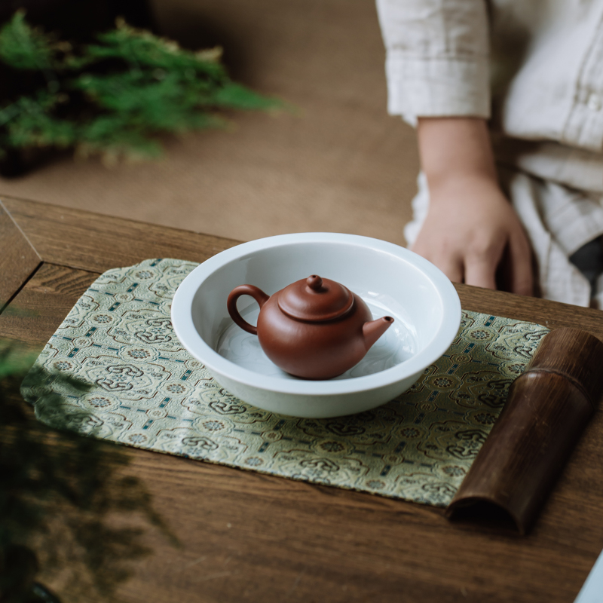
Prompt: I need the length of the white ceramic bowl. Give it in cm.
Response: about 20.0 cm

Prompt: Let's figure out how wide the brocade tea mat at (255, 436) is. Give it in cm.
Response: about 14.8 cm

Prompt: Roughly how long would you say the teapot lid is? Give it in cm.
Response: about 4.8 cm

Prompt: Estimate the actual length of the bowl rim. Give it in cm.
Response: about 18.4 cm

